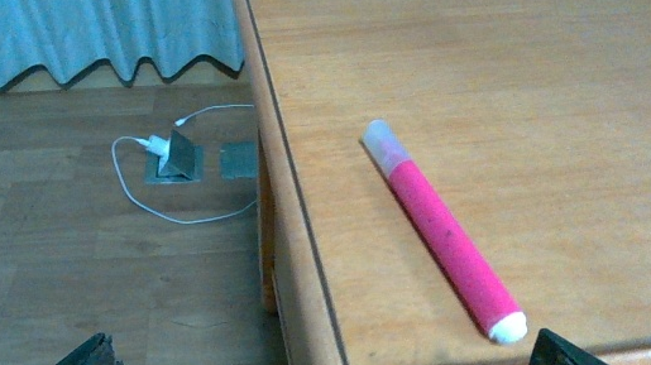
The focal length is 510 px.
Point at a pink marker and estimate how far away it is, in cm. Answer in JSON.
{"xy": [496, 313], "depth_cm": 19.2}
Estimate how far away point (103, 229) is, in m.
0.950
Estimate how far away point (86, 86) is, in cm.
125.3
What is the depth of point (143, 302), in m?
0.846
